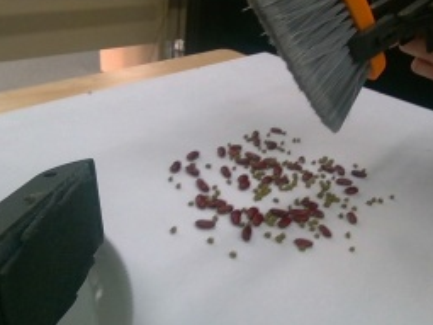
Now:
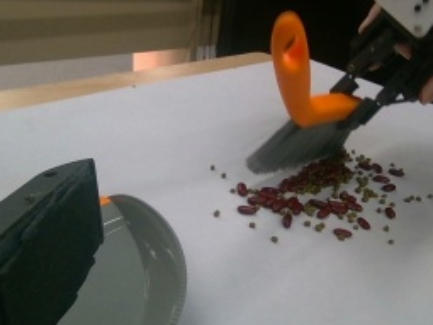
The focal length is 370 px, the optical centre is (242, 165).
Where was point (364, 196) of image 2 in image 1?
[326, 201]
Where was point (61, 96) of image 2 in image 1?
[12, 106]
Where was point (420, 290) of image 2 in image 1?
[380, 299]
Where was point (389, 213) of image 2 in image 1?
[351, 218]
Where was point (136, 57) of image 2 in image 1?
[103, 54]
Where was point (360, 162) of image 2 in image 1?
[323, 164]
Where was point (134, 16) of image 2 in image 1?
[98, 11]
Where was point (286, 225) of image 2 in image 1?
[245, 238]
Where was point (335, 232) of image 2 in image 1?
[296, 242]
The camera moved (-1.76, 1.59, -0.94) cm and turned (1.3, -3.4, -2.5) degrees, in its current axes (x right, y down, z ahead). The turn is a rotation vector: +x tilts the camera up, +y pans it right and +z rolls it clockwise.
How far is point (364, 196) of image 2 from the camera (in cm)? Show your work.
Match in image 1: (326, 201)
Lens distortion: small
Without the rotation = (326, 201) rotated by (-1.3, 3.4, 2.5) degrees = (348, 214)
Shift in y = 214 - 196 = 18 px
Pixels from centre = 214 - 165 = 49 px
Depth = (focal length × move down - pixels from centre × move ahead) / shift = (370 × 1.59 - 49 × (-0.94)) / 18 = (588.3 - (-46.06)) / 18 = 634.36 / 18 = 35.2 cm
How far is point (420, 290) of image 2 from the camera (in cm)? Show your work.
Match in image 1: (380, 299)
Lens distortion: small
Without the rotation = (380, 299) rotated by (-1.3, 3.4, 2.5) degrees = (401, 319)
Shift in y = 319 - 290 = 29 px
Pixels from centre = 319 - 165 = 154 px
Depth = (focal length × move down - pixels from centre × move ahead) / shift = (370 × 1.59 - 154 × (-0.94)) / 29 = (588.3 - (-144.76)) / 29 = 733.06 / 29 = 25.3 cm
